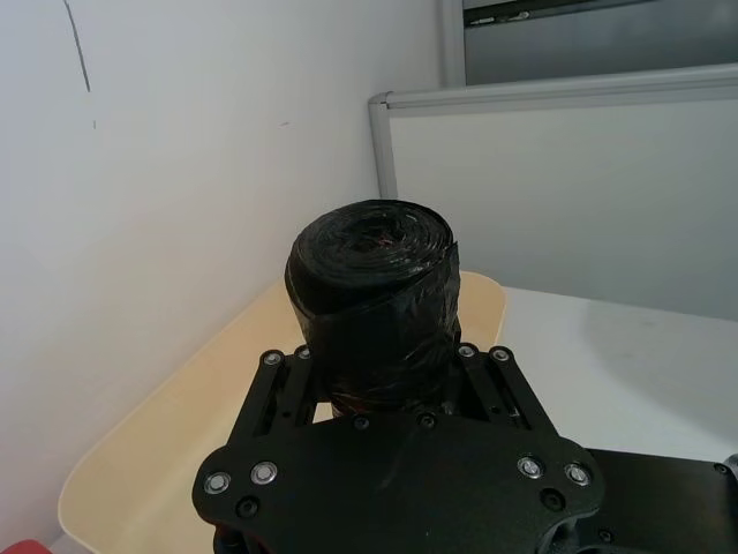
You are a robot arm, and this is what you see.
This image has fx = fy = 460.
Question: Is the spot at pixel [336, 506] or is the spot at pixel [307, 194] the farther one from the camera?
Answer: The spot at pixel [307, 194] lies farther out.

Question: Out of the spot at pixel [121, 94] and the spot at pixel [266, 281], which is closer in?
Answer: Closer: the spot at pixel [121, 94]

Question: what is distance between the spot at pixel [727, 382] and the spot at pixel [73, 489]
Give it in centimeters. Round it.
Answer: approx 64 centimeters

